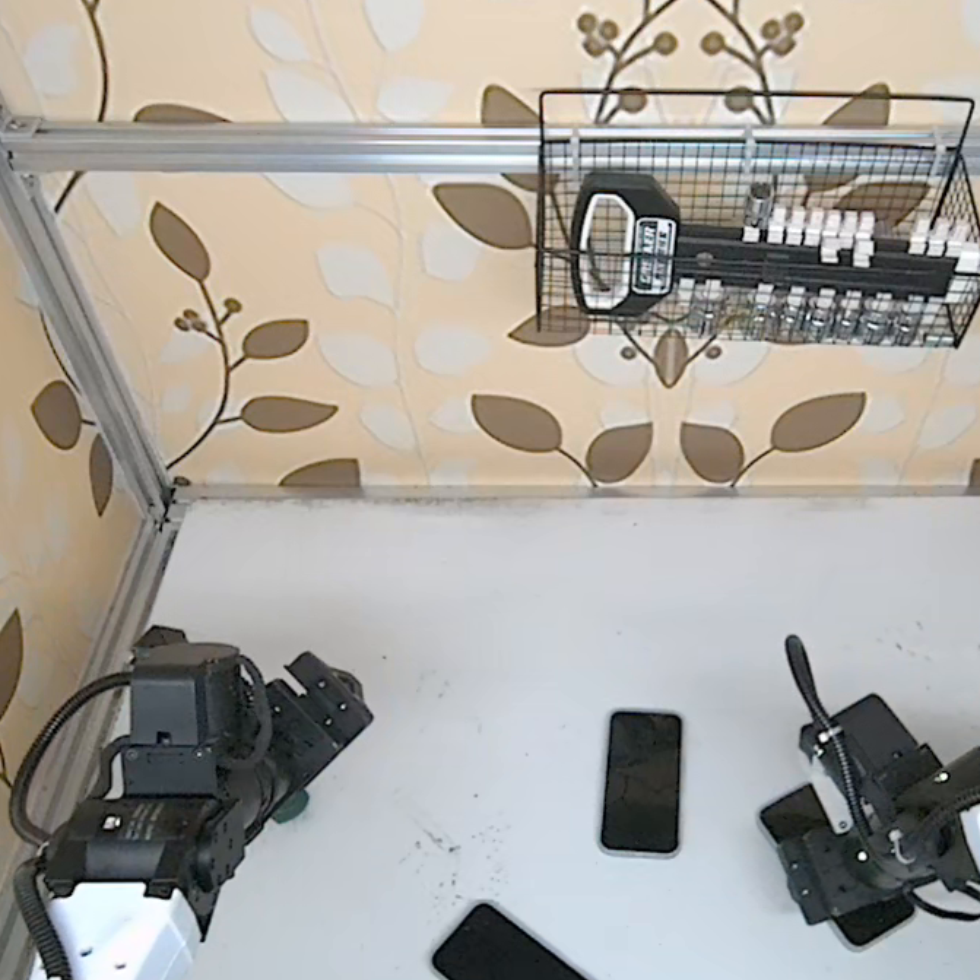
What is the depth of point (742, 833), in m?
0.947
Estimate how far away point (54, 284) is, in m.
1.028
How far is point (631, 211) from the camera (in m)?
0.821
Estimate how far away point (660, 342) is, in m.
1.110
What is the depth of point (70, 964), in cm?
49.1
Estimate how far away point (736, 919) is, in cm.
91.3
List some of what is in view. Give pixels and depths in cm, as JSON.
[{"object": "black phone upright", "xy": [641, 777], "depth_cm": 98.7}, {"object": "black socket holder tool", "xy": [796, 273], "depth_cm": 84.6}]
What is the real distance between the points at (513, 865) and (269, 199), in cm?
64.4
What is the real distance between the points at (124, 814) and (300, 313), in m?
0.674
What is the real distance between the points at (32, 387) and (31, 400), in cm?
2.0
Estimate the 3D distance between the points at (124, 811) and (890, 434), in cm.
91.0
